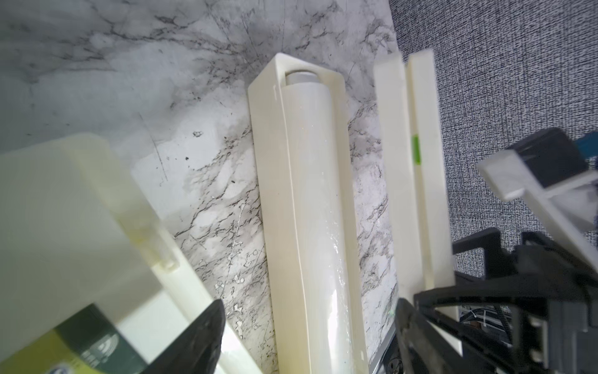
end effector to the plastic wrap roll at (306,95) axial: 139 millimeters
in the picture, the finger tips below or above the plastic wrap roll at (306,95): below
